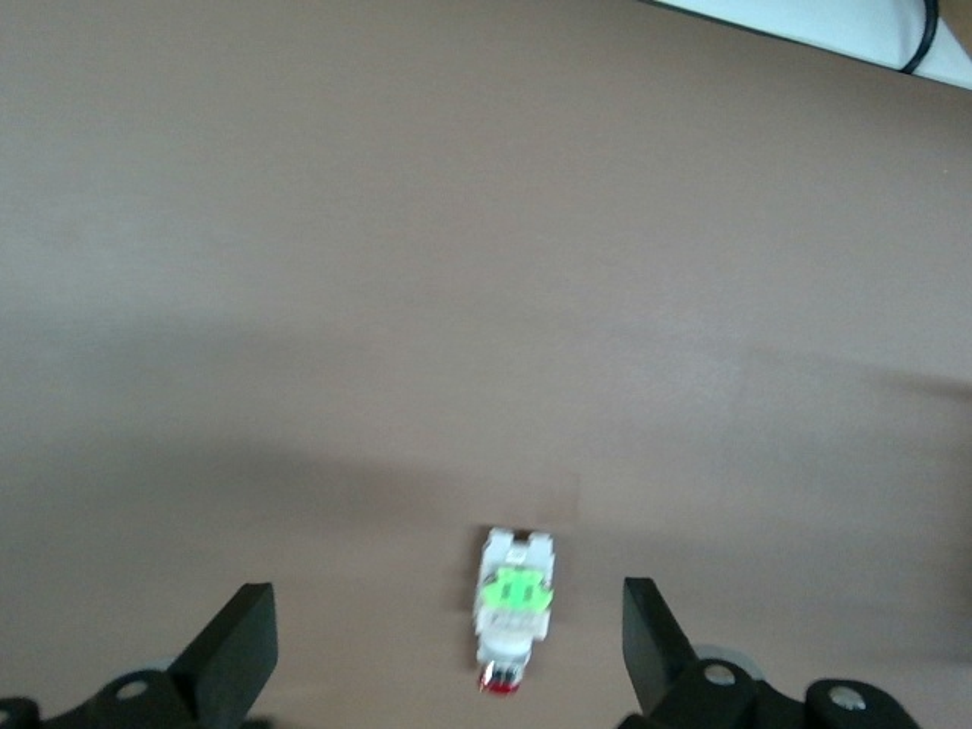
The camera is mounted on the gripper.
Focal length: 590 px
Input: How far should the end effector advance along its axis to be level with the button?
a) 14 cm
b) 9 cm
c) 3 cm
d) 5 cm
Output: a)
